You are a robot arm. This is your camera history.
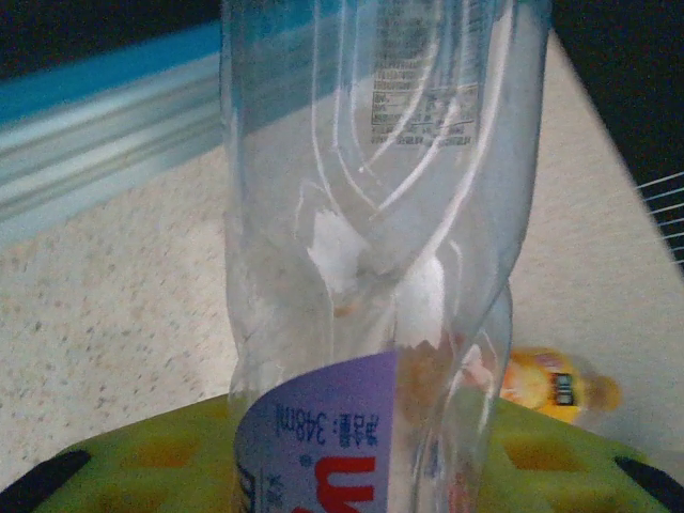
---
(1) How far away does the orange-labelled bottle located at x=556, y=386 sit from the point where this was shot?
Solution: The camera is 29 centimeters from the orange-labelled bottle located at x=556, y=386.
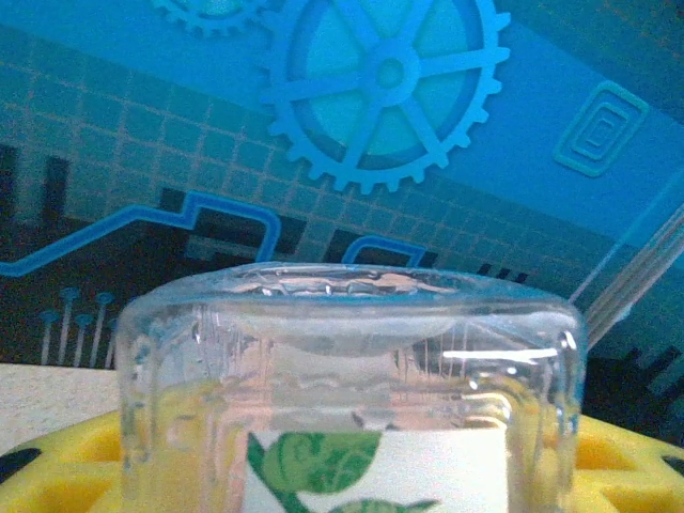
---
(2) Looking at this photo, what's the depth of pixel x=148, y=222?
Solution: Somewhere near 47 centimeters.
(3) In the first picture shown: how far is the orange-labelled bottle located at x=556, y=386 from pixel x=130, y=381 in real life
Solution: Roughly 27 centimeters.
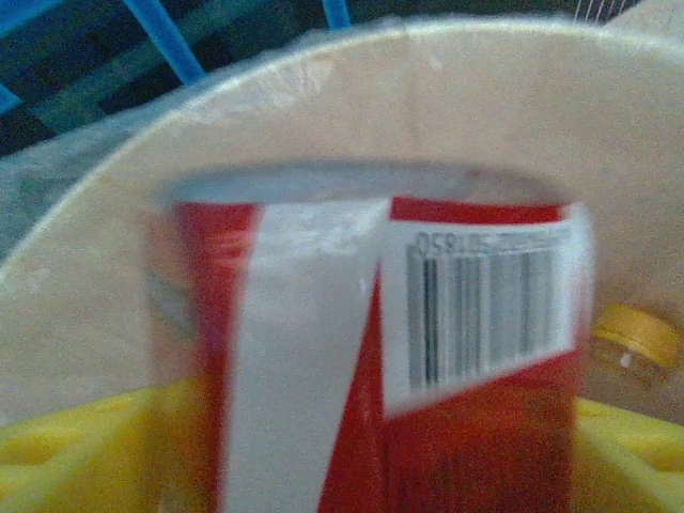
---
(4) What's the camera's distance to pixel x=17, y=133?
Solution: 26 centimeters, roughly.
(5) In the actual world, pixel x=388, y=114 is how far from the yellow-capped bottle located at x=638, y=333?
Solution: 13 centimeters
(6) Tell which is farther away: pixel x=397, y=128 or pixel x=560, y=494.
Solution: It's pixel x=397, y=128.
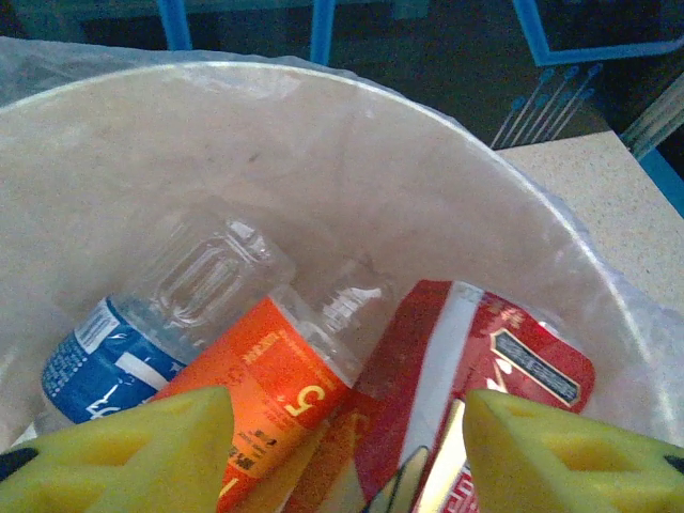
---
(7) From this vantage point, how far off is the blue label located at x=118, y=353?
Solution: It's about 18 centimeters away.
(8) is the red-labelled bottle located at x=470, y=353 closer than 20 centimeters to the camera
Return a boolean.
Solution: true
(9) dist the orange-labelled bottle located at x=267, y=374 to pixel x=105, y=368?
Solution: Estimated: 8 centimeters.
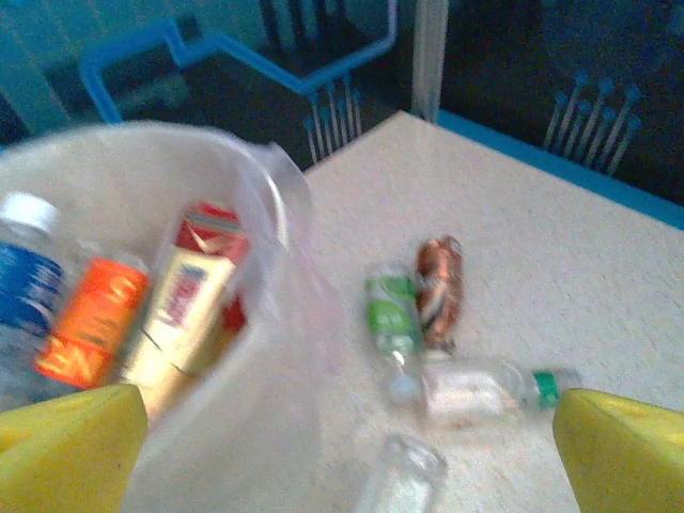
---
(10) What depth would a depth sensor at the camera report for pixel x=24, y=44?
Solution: It's 39 centimeters away.
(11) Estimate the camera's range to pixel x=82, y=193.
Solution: 32 centimeters or so.
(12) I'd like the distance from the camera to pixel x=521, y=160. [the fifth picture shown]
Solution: 70 centimeters.
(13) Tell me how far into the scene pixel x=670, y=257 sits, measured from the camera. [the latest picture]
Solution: Estimated at 54 centimeters.
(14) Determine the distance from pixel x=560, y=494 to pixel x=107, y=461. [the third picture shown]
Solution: Estimated: 8 centimeters.
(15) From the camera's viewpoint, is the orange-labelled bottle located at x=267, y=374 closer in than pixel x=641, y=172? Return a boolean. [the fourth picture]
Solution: true
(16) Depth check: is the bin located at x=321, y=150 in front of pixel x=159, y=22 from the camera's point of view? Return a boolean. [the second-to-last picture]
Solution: true
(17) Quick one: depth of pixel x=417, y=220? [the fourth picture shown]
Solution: Somewhere near 21 centimeters.
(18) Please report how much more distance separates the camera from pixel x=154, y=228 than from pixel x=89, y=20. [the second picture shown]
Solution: Just about 12 centimeters.
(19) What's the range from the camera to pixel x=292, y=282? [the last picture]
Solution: Around 21 centimeters.
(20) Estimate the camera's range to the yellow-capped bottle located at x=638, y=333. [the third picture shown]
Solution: Somewhere near 16 centimeters.
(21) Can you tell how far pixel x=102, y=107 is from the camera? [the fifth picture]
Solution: Close to 46 centimeters.
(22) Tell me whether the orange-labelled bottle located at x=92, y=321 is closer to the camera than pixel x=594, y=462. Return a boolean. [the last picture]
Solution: false
